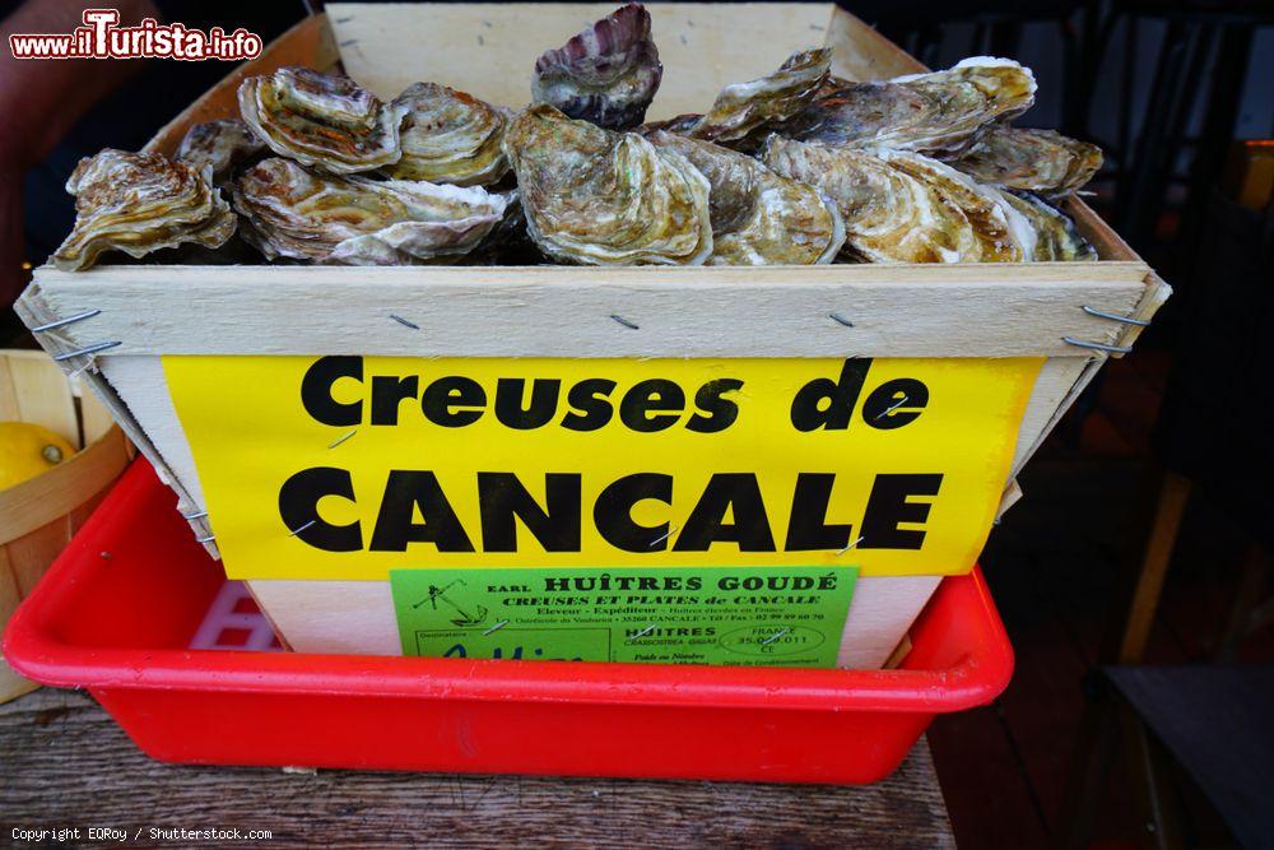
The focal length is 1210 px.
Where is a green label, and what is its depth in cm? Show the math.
Position in the image: (627, 613)
Opposite edges: (398, 613), (845, 613)
Span in pixels = 845 - 398 = 447 px
Actual span: about 17.2 cm
Depth = focal length * actual span / span in pixels = 1210 * 17.2 / 447 = 46.6 cm
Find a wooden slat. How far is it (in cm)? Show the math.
Position in the image: (593, 310)
Opposite edges: (27, 302), (1128, 310)
Span in pixels = sqrt((1128 - 27)^2 + (310 - 302)^2) = 1101 px
Actual span: about 34.6 cm
Depth = focal length * actual span / span in pixels = 1210 * 34.6 / 1101 = 38.0 cm
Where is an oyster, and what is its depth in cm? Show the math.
Position in the image: (359, 217)
Opposite edges: (235, 207), (497, 224)
Span in pixels = sqrt((497 - 235)^2 + (224 - 207)^2) = 263 px
Actual span: about 8.8 cm
Depth = focal length * actual span / span in pixels = 1210 * 8.8 / 263 = 40.5 cm
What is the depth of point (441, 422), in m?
0.407
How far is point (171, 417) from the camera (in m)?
0.403
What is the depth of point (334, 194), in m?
0.409
